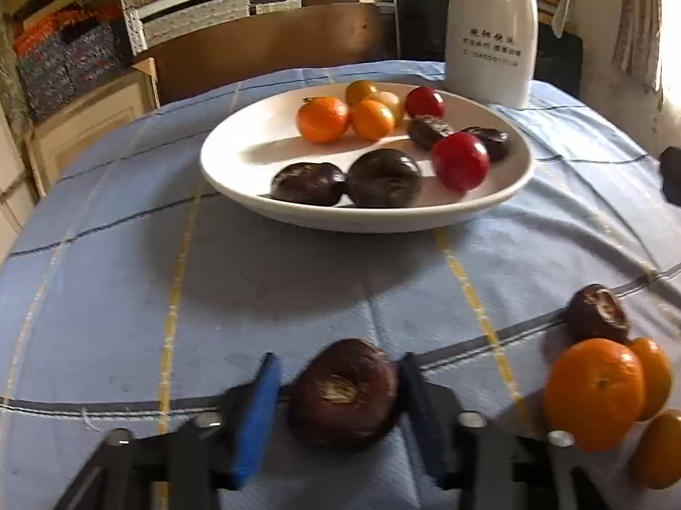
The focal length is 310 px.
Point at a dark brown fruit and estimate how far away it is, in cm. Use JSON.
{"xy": [344, 395], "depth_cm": 10.1}
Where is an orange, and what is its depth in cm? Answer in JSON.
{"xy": [321, 119], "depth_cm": 22.3}
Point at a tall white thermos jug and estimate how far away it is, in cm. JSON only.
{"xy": [481, 51], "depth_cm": 29.1}
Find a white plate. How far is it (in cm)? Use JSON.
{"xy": [257, 140], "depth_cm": 24.8}
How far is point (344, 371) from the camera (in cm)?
10.6
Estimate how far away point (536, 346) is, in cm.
12.6
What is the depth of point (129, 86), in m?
0.717
